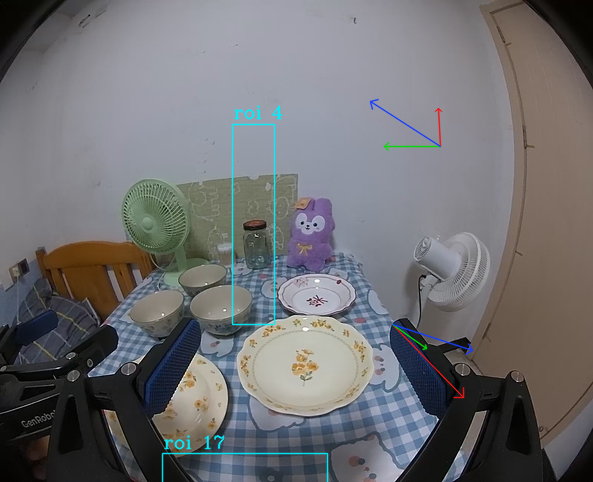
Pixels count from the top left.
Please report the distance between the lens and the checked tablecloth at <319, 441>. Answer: 22.1 cm.
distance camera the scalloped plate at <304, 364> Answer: 34.8 cm.
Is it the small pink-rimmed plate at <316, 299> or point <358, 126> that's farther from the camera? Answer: Point <358, 126>.
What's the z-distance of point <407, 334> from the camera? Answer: 9.2 cm.
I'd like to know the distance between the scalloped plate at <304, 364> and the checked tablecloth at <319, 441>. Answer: 14.1 cm.
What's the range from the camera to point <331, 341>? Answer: 38.8 cm.
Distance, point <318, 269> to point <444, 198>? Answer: 59.0 cm.
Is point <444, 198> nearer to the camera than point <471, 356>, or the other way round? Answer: Point <444, 198>.
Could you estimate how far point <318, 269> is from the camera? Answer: 68.0 cm.
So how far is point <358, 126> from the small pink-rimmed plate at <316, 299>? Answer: 56.4 cm.
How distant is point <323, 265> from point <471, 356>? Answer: 121.0 cm.
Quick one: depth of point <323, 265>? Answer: 68.5 cm.
